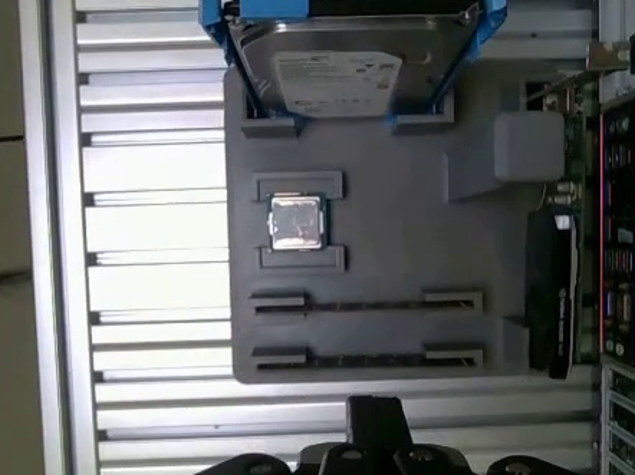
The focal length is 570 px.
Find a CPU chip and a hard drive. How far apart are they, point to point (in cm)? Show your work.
CPU chip: pixel (298, 220), depth ≈ 35.4 cm
Hard drive: pixel (348, 69), depth ≈ 26.6 cm
Offset across the image ≈ 7.1 cm
Depth offset = 35.4 − 26.6 = 8.8 cm
Distance = √(offset across the image² + depth offset²) = √(7.1² + 8.8²) = 11.3 cm
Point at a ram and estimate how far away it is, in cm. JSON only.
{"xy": [369, 359], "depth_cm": 36.9}
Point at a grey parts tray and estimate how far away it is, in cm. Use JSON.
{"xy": [492, 217], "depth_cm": 36.7}
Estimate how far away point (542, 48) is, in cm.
37.0
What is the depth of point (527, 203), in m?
0.366
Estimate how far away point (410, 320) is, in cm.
36.9
